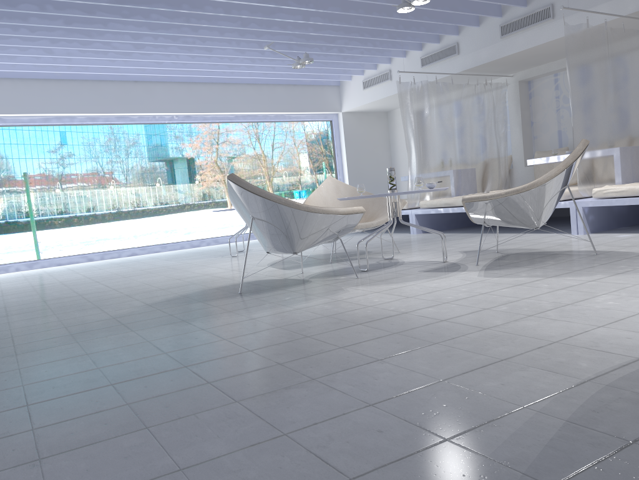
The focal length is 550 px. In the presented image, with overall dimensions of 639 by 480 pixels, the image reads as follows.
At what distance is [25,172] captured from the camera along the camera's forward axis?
28.5ft

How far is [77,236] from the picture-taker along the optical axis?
357 inches

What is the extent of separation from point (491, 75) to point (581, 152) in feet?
14.3

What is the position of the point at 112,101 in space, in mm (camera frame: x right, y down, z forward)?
(-2866, -1909, 7643)

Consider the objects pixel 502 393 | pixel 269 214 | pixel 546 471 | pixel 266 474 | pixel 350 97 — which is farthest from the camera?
pixel 350 97

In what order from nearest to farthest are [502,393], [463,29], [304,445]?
1. [304,445]
2. [502,393]
3. [463,29]

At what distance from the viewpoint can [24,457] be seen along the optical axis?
1321 mm

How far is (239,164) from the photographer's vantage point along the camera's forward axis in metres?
10.5

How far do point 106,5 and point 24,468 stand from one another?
5029 millimetres

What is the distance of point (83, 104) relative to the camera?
293 inches

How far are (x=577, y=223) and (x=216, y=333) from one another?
3.74 metres

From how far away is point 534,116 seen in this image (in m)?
7.70

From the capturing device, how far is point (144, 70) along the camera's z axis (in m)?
7.49

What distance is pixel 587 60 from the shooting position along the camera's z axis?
4978 mm

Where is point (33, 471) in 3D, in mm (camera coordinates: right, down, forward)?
(-639, 517, 1237)

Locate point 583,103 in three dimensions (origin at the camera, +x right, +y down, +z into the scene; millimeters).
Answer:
(2353, -1214, 4928)

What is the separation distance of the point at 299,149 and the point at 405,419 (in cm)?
1015

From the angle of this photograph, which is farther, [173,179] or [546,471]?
[173,179]

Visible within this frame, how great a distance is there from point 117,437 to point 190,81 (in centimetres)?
750

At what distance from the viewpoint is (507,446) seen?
1.13 meters

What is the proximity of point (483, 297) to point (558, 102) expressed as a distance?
5702 mm

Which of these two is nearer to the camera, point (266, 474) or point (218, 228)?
point (266, 474)

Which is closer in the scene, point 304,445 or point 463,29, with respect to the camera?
point 304,445
